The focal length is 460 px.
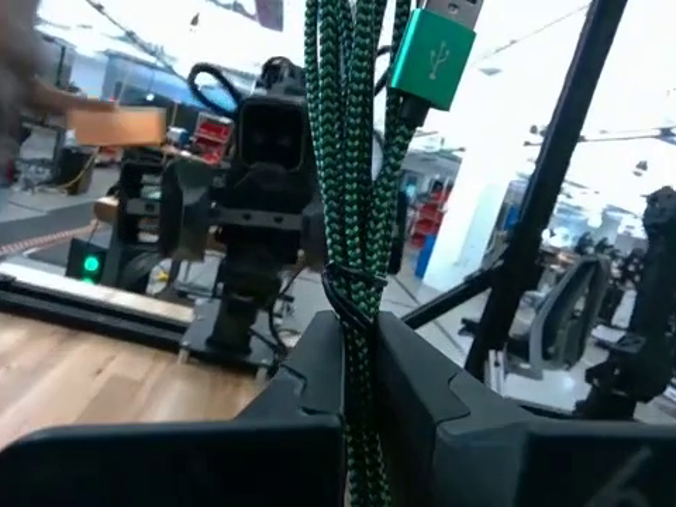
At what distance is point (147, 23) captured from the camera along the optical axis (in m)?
4.792

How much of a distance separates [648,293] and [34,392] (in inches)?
32.04

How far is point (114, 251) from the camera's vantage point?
6.016ft

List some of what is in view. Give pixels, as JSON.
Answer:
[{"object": "green USB-C cable", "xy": [345, 168]}]

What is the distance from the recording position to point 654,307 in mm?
681

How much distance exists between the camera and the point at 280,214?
0.297 metres

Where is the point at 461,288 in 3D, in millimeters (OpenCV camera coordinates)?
(175, 49, 653)

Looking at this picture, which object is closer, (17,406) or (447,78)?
(447,78)

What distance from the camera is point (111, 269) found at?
6.061 feet

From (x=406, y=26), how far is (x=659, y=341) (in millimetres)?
757

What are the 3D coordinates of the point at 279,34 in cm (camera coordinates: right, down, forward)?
(-61.9, -230.5, 478.5)

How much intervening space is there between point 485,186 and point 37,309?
14.735 feet

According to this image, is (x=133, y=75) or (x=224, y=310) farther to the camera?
(x=133, y=75)

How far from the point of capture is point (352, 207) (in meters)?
0.099

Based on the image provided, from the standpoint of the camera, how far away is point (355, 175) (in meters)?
0.099

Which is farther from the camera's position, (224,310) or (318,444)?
(224,310)

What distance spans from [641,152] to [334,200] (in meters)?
5.435

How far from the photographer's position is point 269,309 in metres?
0.632
